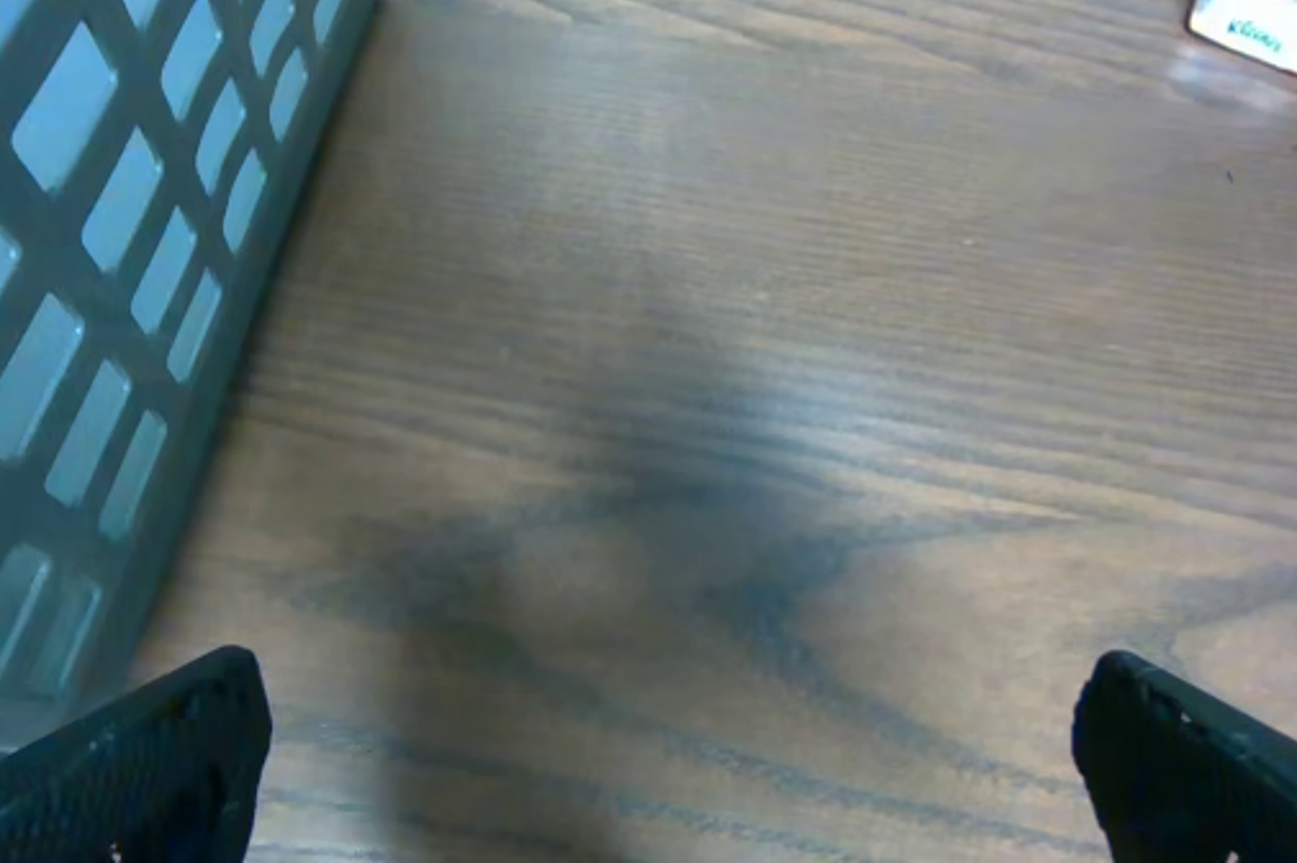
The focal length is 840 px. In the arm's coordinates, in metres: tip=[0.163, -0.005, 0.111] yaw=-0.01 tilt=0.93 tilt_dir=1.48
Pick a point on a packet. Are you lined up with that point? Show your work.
Packet: pixel (1272, 11)
Where the gripper would land if it went straight down: (608, 766)
Gap right in the picture: about 0.258 m
Gap up in the picture: about 0.282 m
Picture right, in the arm's axes = (cos(yaw), sin(yaw)) = (cos(-0.01), sin(-0.01)) = (1.000, -0.010)
Picture up, in the arm's axes = (-sin(yaw), cos(yaw)) = (0.010, 1.000)
Move = gap right * picture right + gap up * picture up = 0.258 * (1.000, -0.010) + 0.282 * (0.010, 1.000) = (0.261, 0.279) m
Target = tip + move = (0.163, -0.005) + (0.261, 0.279) = (0.424, 0.274) m
Length of the move = sqrt(0.261^2 + 0.279^2) = 0.382 m
Lined up (within 0.02 m)? 0.382 >= 0.02, so no
